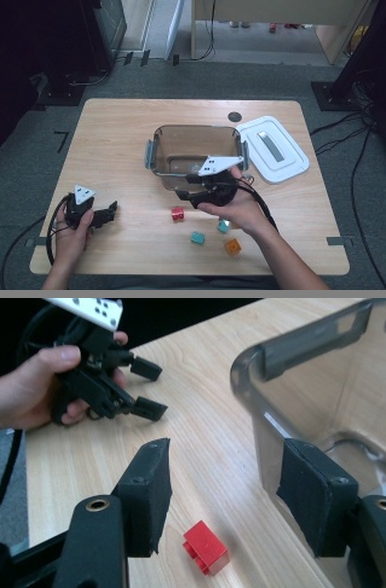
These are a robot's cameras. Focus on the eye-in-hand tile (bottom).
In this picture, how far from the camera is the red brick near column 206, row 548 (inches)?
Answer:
Around 7.6 in.
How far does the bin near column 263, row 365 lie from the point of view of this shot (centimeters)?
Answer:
Around 18.3 cm.
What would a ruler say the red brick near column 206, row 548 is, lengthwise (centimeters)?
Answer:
Around 3.9 cm.
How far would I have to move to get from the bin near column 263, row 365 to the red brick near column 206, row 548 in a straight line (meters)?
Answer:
Around 0.139 m.
